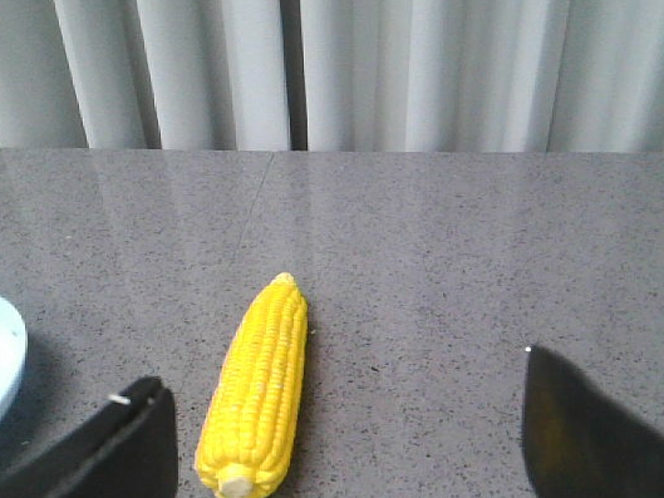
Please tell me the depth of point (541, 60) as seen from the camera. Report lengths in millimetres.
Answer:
Looks like 653 millimetres.
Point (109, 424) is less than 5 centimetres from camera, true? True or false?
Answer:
false
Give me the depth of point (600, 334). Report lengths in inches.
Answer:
About 17.1 inches.
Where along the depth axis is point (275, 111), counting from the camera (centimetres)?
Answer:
I'd estimate 71.2 centimetres.
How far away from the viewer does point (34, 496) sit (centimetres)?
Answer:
The depth is 7.6 centimetres.
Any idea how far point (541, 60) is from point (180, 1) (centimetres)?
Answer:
About 39.0 centimetres.
